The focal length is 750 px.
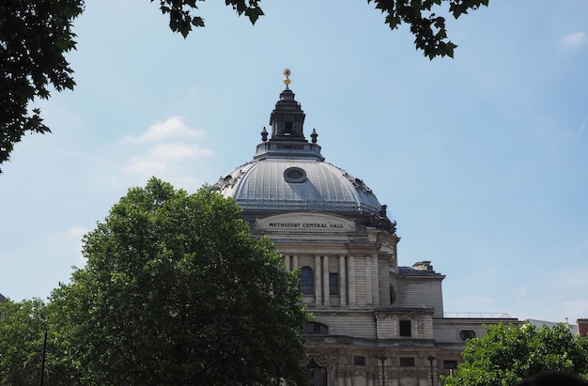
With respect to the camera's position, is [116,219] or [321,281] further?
[321,281]

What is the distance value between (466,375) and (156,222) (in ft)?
68.3

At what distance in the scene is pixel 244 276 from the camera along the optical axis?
4456 cm

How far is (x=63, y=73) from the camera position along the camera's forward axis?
675 inches

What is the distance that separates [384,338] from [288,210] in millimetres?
16603

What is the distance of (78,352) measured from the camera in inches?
1703

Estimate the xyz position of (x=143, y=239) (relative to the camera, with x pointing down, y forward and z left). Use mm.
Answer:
(2757, 44688, 9031)

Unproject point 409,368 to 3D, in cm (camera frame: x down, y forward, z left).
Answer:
(1769, 7512, -1159)

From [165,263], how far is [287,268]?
37.1 metres

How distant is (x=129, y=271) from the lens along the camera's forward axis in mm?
43562

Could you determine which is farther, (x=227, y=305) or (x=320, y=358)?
(x=320, y=358)

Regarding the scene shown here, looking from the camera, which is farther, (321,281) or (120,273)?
(321,281)

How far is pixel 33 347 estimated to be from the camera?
181 feet

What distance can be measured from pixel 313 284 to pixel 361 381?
37.3ft

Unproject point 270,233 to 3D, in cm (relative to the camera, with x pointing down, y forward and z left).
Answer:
(427, 7881, 243)

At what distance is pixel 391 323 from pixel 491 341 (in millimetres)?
31498

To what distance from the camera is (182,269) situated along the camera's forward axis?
41.7 metres

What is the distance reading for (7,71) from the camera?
16.9 meters

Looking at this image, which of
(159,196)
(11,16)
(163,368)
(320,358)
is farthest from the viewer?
(320,358)

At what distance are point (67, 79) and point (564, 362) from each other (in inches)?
1371

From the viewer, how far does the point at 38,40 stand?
1639 centimetres

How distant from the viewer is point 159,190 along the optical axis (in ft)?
159

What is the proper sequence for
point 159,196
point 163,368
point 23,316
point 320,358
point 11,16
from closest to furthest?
point 11,16 < point 163,368 < point 159,196 < point 23,316 < point 320,358
